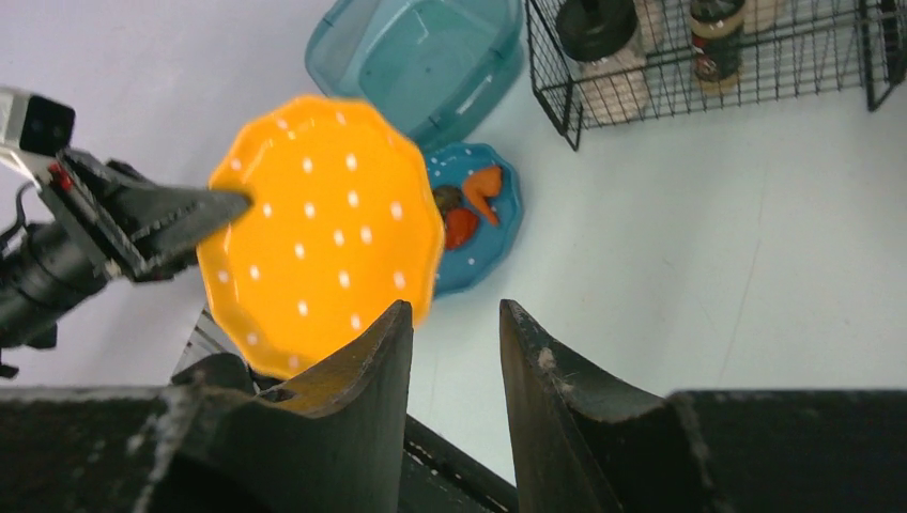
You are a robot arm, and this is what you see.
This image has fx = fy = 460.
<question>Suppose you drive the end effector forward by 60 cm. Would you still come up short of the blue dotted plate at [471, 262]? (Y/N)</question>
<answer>N</answer>
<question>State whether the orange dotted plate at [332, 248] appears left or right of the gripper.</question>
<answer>Left</answer>
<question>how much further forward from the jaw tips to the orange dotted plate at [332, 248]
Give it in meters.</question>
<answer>Approximately 0.126 m</answer>
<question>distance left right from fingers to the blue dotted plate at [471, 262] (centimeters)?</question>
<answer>Right by 1.5 cm</answer>
